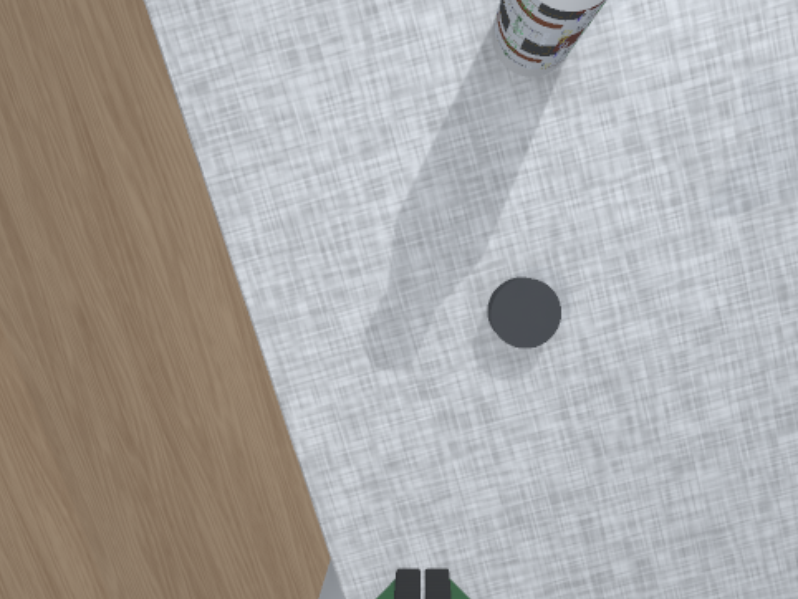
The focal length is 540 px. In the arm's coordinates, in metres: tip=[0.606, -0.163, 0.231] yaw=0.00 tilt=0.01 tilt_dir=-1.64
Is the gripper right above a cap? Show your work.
Cap: pixel (523, 311)
Spot straight below the gripper: (422, 368)
Gap right in the picture ≈ 0.070 m
Gap up in the picture ≈ 0.043 m
Picture right, in the arm's axes = (cos(yaw), sin(yaw)) = (cos(0.00), sin(0.00)) = (1.000, 0.000)
Picture up, in the arm's axes = (-sin(yaw), cos(yaw)) = (0.000, 1.000)
Move = gap right × picture right + gap up × picture up = 0.070 × (1.000, 0.000) + 0.043 × (0.000, 1.000) = (0.070, 0.043) m
Target = tip + move = (0.606, -0.163) + (0.070, 0.043) = (0.676, -0.120) m
Distance to move = √(0.070² + 0.043²) = 0.082 m
Lined up (within 0.02 m)? 0.082 ≥ 0.02, so no
